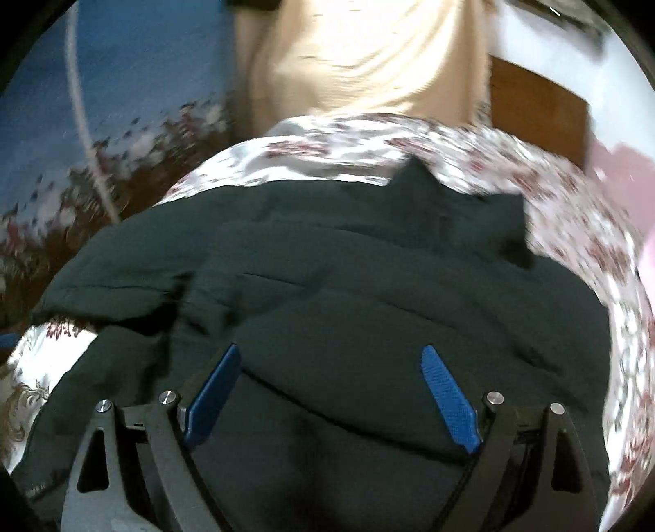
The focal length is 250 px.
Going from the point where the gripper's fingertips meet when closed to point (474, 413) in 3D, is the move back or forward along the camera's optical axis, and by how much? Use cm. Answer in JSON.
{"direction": "back", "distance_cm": 6.8}

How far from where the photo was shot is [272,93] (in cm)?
95.5

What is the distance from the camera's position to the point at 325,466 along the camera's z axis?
123 mm

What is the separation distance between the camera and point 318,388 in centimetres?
16.0

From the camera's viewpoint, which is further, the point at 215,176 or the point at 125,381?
the point at 215,176

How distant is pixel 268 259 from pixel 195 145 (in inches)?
34.98

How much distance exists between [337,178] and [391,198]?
0.160m

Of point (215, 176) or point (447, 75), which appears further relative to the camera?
point (447, 75)

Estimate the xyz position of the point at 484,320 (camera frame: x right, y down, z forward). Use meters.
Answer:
(0.141, 0.040, 0.196)

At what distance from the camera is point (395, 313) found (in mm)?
199

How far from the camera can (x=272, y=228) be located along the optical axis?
265 millimetres

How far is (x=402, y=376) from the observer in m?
0.161

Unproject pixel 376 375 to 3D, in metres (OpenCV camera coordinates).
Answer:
(0.033, 0.068, 0.163)

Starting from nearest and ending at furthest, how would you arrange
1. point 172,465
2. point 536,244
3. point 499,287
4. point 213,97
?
point 172,465
point 499,287
point 536,244
point 213,97

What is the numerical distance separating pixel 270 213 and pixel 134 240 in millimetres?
178

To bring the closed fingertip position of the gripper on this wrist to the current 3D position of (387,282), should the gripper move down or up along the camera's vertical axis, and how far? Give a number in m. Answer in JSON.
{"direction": "up", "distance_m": 0.031}

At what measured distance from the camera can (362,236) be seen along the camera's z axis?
0.868 feet

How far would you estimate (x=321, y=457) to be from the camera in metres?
0.127

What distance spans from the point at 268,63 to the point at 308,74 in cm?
24.8

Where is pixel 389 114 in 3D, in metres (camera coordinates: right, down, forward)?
(0.217, -0.580, 0.749)

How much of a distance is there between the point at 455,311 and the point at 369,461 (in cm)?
14.6

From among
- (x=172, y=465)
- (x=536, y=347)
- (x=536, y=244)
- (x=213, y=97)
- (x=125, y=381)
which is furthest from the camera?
(x=213, y=97)

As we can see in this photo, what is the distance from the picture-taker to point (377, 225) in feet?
0.907

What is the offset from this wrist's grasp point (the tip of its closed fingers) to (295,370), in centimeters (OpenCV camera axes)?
(-2.5, 3.0, 4.0)

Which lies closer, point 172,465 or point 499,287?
point 172,465

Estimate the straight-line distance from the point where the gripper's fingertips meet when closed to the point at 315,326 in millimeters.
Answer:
68

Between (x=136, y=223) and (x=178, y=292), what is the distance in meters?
0.159
